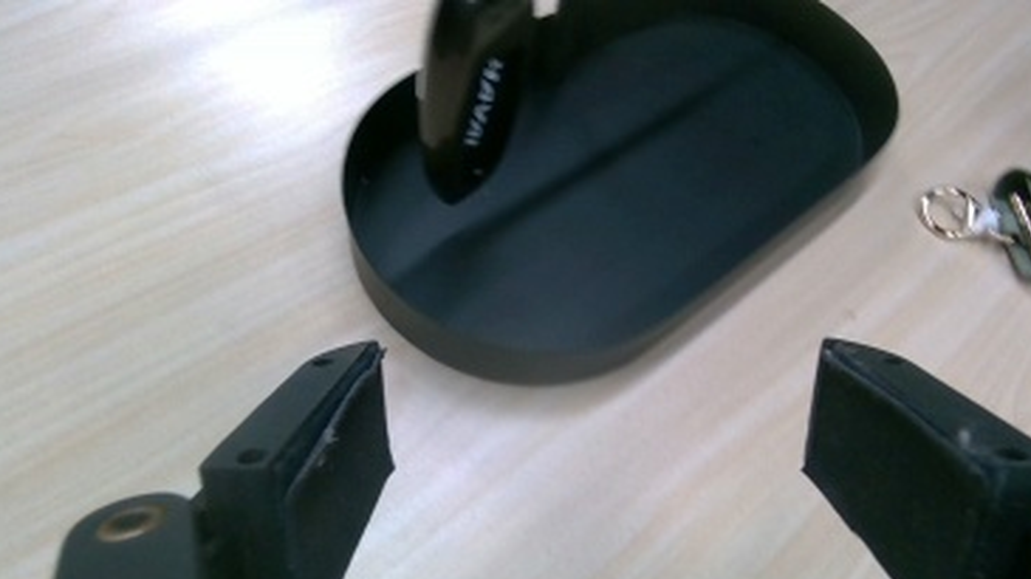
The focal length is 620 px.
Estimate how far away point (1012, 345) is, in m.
0.28
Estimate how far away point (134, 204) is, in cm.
24.6
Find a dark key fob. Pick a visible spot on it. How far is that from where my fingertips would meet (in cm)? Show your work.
Where the fingertips would meet: at (591, 380), depth ≈ 11.4 cm
Dark key fob: at (470, 74), depth ≈ 18.9 cm
Forward = object depth − fingertip depth = 18.9 − 11.4 = 7.5 cm
Right of the fingertips ≈ -3.1 cm
Down from the fingertips ≈ -8.9 cm
Distance = √(forward² + right² + down²) = √(7.5² + (-3.1)² + (-8.9)²) = 12.0 cm
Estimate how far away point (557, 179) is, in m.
0.28
